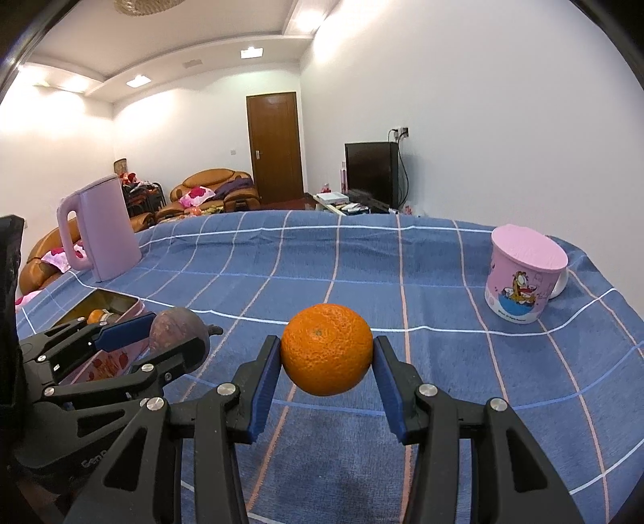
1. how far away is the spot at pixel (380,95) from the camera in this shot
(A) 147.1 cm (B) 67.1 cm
A
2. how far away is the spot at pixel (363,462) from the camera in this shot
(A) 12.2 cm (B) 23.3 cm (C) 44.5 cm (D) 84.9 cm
A
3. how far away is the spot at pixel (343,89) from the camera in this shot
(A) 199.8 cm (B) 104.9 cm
A
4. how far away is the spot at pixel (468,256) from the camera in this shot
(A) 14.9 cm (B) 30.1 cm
B
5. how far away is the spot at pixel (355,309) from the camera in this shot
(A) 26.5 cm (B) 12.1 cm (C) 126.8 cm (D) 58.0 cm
A
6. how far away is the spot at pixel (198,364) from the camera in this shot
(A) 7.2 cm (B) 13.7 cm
B
